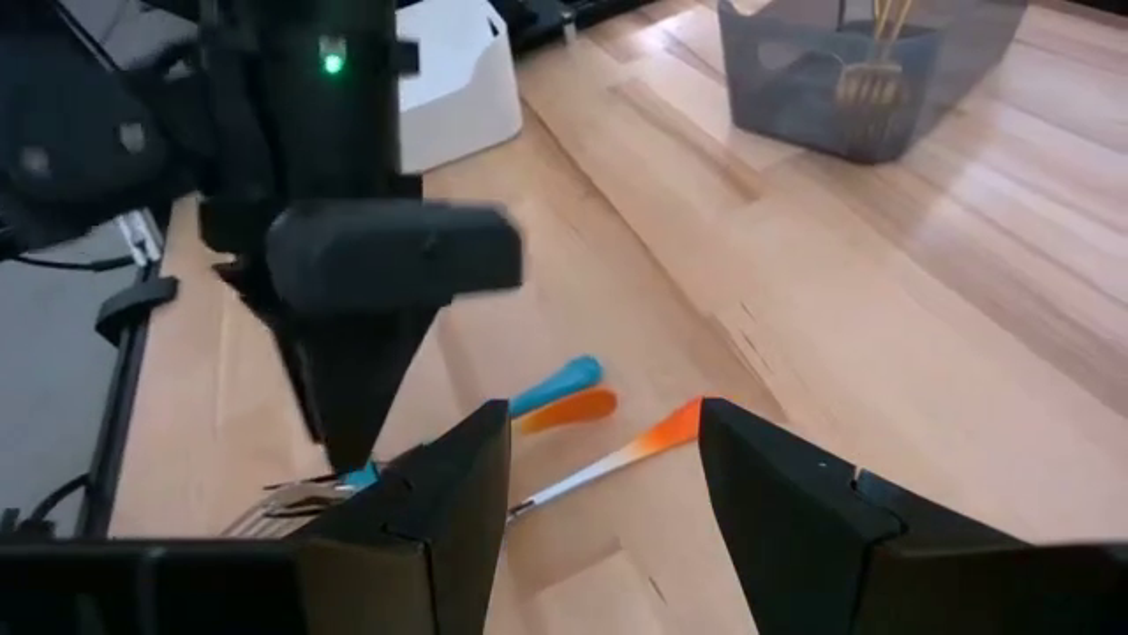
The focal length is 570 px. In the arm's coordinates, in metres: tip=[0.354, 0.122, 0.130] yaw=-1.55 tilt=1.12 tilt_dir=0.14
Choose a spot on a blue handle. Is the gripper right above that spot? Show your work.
Blue handle: pixel (582, 373)
Spot straight below the gripper: (680, 624)
Error right in the picture ≈ -0.033 m
Error up in the picture ≈ 0.120 m
Picture right, in the arm's axes = (cos(yaw), sin(yaw)) = (cos(-1.55), sin(-1.55)) = (0.021, -1.000)
Picture up, in the arm's axes = (-sin(yaw), cos(yaw)) = (1.000, 0.021)
Move = error right × picture right + error up × picture up = -0.033 × (0.021, -1.000) + 0.120 × (1.000, 0.021) = (0.119, 0.036) m
Target = tip + move = (0.354, 0.122) + (0.119, 0.036) = (0.473, 0.158) m
Length of the move = √(0.119² + 0.036²) = 0.124 m
Lined up (within 0.02 m)? 0.124 ≥ 0.02, so no
